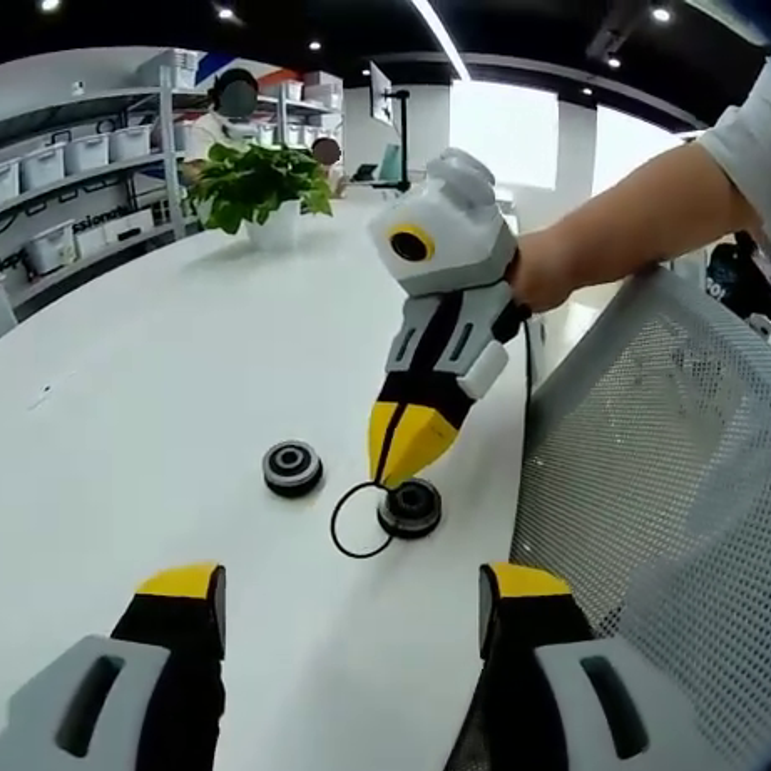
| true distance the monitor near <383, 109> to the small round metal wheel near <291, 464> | 220.8 centimetres |
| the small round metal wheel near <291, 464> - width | 4.2 centimetres |
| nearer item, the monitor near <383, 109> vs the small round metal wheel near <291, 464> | The small round metal wheel |
